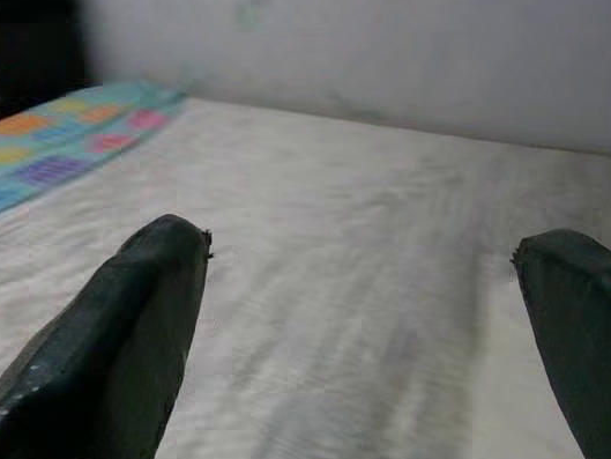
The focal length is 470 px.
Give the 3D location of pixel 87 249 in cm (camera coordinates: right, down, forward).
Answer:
(-36.3, 3.3, 79.8)

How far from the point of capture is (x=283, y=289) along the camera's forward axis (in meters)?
0.695

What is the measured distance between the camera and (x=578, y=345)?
0.079 metres

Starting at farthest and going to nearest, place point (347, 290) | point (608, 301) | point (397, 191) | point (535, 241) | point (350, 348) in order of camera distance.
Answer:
point (397, 191) → point (347, 290) → point (350, 348) → point (535, 241) → point (608, 301)

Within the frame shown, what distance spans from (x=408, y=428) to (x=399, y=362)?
0.089 meters

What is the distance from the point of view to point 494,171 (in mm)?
1009

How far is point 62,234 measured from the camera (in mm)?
845

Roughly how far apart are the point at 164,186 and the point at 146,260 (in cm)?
95.4

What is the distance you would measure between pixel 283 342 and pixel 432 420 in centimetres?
20.2

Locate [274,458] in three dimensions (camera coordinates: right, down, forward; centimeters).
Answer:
(-3.1, 22.8, 47.3)

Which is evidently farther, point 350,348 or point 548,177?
point 548,177

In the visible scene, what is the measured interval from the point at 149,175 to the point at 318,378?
67.1 cm

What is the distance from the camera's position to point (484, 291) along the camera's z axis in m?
0.683

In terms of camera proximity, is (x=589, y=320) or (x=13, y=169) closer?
(x=589, y=320)

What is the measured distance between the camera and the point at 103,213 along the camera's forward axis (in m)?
0.901

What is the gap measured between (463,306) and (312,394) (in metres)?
0.259

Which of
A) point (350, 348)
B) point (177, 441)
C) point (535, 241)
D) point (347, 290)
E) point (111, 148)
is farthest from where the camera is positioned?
point (111, 148)

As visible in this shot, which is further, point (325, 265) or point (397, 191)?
point (397, 191)

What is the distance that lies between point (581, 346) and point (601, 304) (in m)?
0.010

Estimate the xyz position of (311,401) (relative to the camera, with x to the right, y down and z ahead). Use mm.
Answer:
(7, 193, 530)

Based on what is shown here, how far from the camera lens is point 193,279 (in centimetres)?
9.4

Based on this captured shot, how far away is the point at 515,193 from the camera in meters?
0.925

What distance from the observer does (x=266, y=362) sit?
22.73 inches
